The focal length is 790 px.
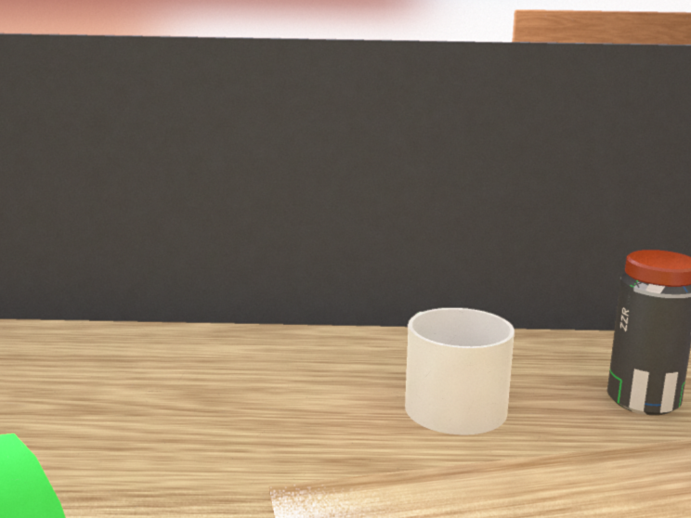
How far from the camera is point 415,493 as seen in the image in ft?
1.820

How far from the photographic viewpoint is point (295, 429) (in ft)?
2.108

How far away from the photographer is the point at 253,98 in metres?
0.841

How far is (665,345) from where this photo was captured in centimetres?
64.6

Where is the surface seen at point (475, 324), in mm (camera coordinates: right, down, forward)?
(115, 58, 694)

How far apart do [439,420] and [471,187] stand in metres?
0.315

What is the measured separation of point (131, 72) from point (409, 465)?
1.666 feet

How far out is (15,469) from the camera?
0.834 feet

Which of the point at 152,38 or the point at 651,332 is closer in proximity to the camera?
the point at 651,332

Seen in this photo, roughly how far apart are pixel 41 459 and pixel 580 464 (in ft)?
1.331

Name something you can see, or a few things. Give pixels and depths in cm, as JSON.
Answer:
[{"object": "jar", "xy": [653, 331], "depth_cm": 64.5}, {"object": "mug", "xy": [458, 373], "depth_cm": 62.2}]

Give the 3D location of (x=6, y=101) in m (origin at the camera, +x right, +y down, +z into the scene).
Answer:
(-0.362, -0.168, 0.847)

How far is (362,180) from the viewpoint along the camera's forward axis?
866 mm

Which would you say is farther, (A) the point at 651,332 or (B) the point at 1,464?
(A) the point at 651,332

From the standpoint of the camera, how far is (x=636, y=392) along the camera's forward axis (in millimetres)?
665

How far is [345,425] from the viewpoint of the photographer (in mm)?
649

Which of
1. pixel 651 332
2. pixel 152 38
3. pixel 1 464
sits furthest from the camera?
pixel 152 38

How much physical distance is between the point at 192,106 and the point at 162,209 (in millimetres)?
120
